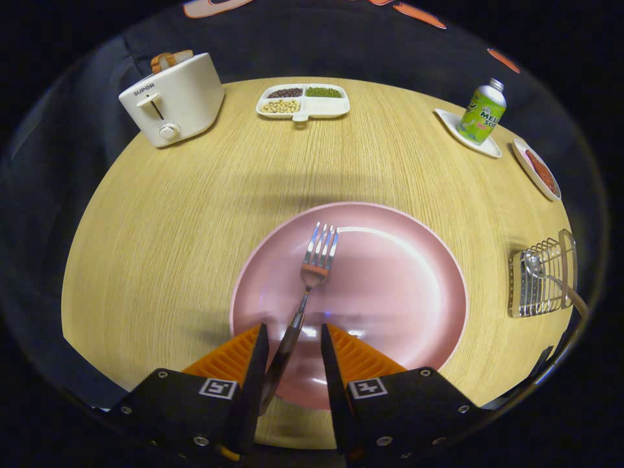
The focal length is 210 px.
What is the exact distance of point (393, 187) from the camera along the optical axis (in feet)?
0.787

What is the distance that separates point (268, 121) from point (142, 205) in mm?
250

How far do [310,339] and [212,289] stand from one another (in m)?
0.107

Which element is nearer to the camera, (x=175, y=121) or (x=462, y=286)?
(x=462, y=286)

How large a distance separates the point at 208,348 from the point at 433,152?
411 millimetres

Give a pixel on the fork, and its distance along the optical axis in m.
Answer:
[311,280], 0.180 m

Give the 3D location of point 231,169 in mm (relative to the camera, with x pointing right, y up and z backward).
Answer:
(-104, 99, -254)

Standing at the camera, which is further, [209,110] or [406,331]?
[209,110]

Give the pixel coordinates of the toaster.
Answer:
(173,97)

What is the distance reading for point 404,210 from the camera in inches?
8.89

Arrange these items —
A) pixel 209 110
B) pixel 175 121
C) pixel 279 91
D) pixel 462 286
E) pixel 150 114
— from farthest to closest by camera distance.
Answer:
pixel 279 91
pixel 209 110
pixel 175 121
pixel 150 114
pixel 462 286

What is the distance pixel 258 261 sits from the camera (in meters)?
0.169

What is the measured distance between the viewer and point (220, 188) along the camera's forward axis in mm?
240

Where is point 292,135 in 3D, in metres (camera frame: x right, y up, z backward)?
(-0.027, 0.169, -0.286)

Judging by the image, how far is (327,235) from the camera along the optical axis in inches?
7.84

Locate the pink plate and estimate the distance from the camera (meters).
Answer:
(394, 286), 0.184 meters

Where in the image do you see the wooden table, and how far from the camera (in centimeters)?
(167,214), 22.4 centimeters

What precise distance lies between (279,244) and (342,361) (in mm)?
120

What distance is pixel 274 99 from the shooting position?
31.3 centimetres

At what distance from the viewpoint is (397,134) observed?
289 millimetres

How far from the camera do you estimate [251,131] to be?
0.294m
